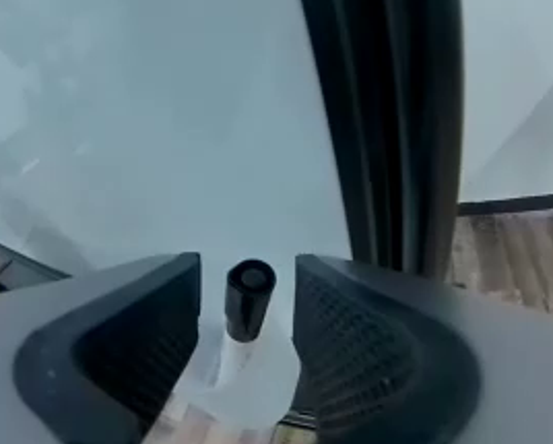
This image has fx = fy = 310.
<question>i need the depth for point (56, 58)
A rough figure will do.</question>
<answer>11cm</answer>
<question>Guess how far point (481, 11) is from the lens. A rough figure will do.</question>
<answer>67cm</answer>
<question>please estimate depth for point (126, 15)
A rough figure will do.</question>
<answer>9cm</answer>
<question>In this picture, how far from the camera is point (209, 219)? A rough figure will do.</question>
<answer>17cm</answer>
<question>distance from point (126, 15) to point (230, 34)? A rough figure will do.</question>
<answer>4cm</answer>
